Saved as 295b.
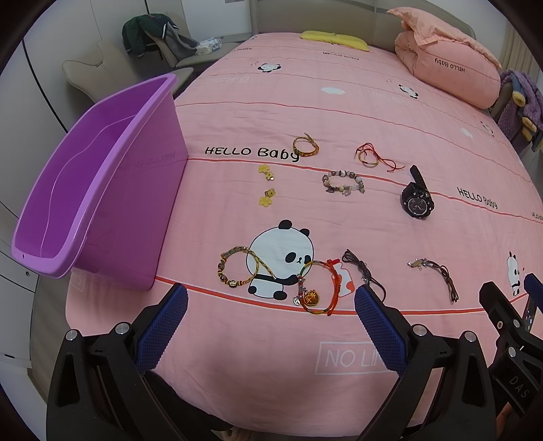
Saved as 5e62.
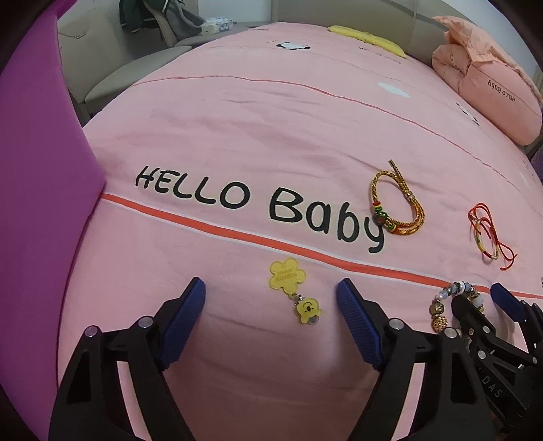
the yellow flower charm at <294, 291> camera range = 10.9 centimetres.
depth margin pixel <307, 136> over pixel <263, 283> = 6.5 centimetres.
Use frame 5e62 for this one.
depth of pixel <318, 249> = 12.2 centimetres.
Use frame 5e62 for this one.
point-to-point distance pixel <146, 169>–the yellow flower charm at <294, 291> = 15.3 centimetres.
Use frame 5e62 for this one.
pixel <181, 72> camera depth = 28.2 centimetres.
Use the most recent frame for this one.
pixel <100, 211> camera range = 13.0 centimetres.
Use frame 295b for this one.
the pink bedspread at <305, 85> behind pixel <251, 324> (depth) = 31.1 centimetres.
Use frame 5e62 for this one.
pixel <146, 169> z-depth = 15.1 centimetres.
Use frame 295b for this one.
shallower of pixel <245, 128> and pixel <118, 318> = Pixel <118, 318>.
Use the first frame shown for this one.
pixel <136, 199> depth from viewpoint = 22.5 centimetres.
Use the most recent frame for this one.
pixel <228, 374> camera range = 8.5 centimetres.
